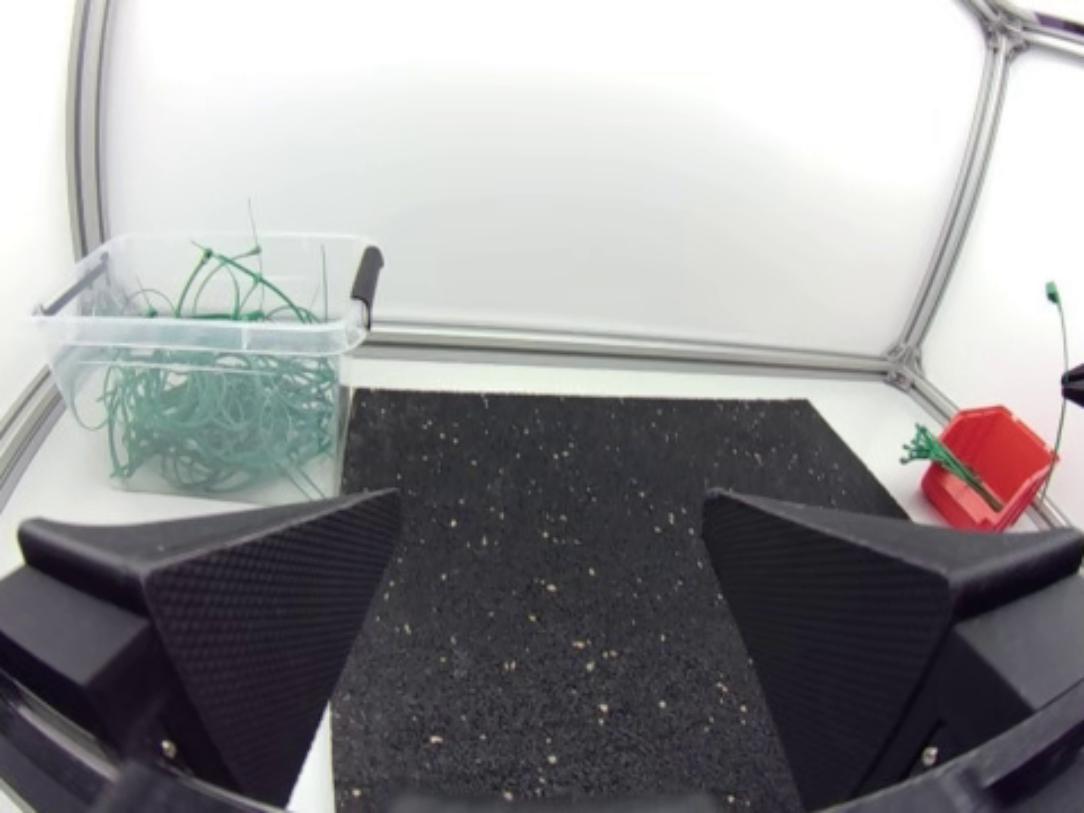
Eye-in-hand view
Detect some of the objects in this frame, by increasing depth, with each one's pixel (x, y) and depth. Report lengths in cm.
- clear plastic bin: [206, 364], 27.4 cm
- black speckled mat: [552, 619], 32.2 cm

